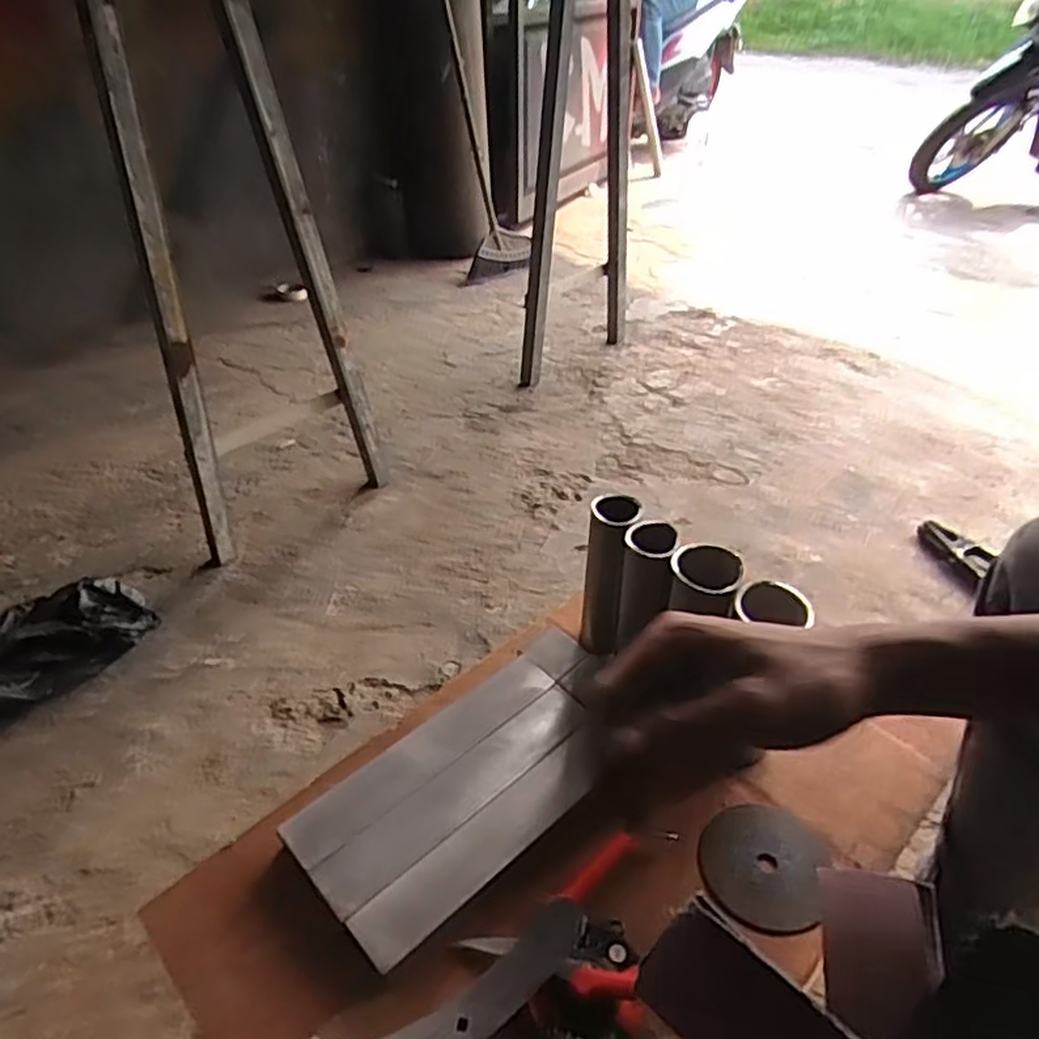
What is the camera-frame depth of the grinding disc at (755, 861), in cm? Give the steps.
Edge pixels: (696, 862), (831, 862)
Actual span across the line of sight: about 10.8 cm
Span in the image = 831 - 696 = 135 px
Focal length: about 730 px
Depth = focal length * actual span / span in the image = 730 * 10.8 / 135 = 58.4 cm
